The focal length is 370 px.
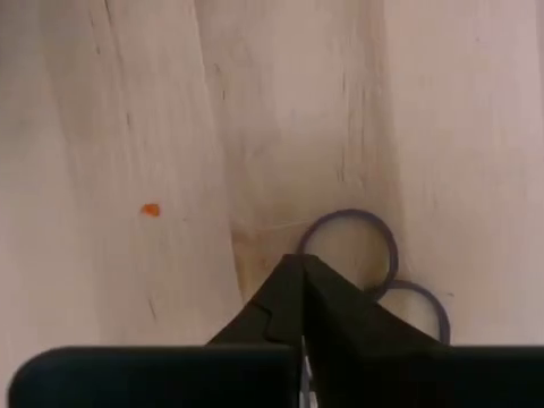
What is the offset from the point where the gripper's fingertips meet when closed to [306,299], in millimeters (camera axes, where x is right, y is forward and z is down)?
(-2, -23, 3)

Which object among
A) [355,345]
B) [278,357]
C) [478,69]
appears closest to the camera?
[278,357]

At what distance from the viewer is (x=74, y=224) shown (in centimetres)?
9.5

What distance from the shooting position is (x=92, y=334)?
0.326 ft

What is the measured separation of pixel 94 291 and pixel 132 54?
62 millimetres

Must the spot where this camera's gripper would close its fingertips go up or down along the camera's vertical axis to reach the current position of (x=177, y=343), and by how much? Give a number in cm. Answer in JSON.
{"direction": "down", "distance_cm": 1.9}

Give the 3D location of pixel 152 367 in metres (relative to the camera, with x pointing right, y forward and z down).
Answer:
(-0.011, 0.035, 0.016)

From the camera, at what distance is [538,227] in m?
0.091

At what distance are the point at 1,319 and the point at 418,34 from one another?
131 mm

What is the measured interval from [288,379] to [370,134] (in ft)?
0.221

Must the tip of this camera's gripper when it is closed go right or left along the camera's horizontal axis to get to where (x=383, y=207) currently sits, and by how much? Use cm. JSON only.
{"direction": "right", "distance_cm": 1.8}

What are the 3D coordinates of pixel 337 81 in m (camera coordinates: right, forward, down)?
(0.016, 0.088, -0.029)

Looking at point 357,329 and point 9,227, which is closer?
point 357,329

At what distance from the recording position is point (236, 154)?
0.091 meters

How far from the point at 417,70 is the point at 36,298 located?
4.50 inches

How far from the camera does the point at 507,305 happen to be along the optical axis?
0.309 ft

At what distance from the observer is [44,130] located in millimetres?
92

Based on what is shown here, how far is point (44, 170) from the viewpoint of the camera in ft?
0.306

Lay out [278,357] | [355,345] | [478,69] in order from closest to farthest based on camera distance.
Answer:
[278,357] < [355,345] < [478,69]

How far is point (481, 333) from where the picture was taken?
96mm

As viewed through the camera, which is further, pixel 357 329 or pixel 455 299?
pixel 455 299

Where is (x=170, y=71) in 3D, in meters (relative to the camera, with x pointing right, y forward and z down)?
(-0.025, 0.089, -0.032)

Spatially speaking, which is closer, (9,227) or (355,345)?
(355,345)

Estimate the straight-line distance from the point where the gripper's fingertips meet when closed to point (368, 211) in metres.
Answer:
0.028

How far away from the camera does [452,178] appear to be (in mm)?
90

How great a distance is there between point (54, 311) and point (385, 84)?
4.11 inches
